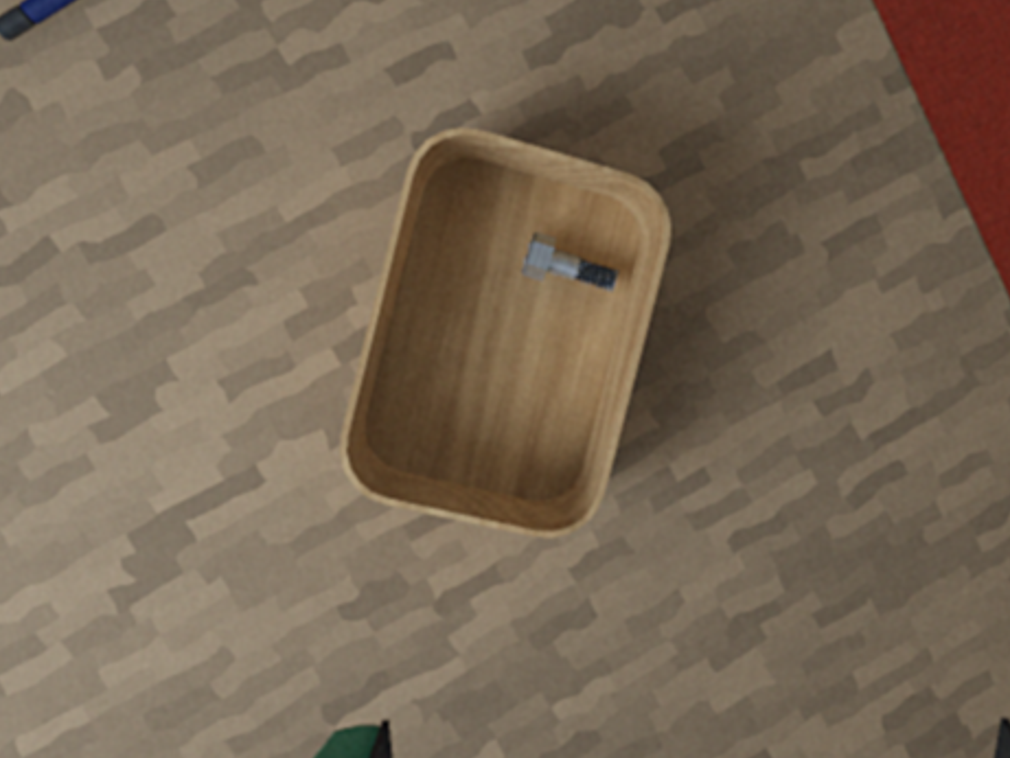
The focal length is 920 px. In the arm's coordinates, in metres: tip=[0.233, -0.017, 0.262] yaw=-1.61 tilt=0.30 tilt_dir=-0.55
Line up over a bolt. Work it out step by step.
Bolt: at (564, 263)
Spot straight below the gripper: (544, 433)
Gap right in the image ≈ 0.007 m
Gap up in the image ≈ 0.069 m
Image right, in the arm's axes = (cos(yaw), sin(yaw)) = (cos(-1.61), sin(-1.61)) = (-0.039, -0.999)
Image up, in the arm's axes = (-sin(yaw), cos(yaw)) = (0.999, -0.039)
Move = gap right × image right + gap up × image up = 0.007 × (-0.039, -0.999) + 0.069 × (0.999, -0.039) = (0.069, -0.010) m
Target = tip + move = (0.233, -0.017) + (0.069, -0.010) = (0.302, -0.027) m
Length of the move = √(0.069² + (-0.010)²) = 0.070 m
Lined up to begin with (within 0.02 m)? 0.070 ≥ 0.02, so no
